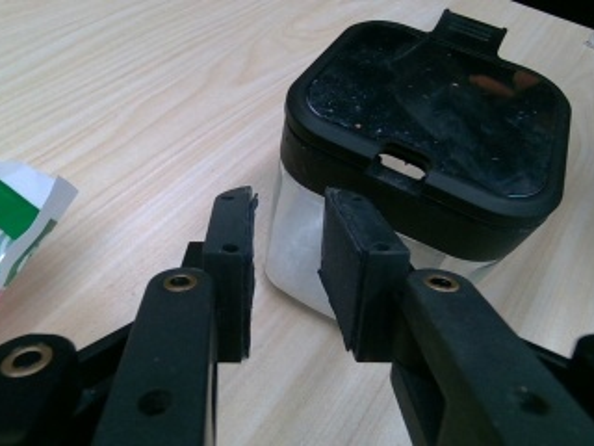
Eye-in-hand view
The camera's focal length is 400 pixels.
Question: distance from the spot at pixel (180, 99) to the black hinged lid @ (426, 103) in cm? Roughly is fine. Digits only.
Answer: 17

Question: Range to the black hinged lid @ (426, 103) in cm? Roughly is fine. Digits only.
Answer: 12

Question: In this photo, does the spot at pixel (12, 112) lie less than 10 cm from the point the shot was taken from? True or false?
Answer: False

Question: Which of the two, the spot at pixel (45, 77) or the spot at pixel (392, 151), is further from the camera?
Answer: spot at pixel (45, 77)

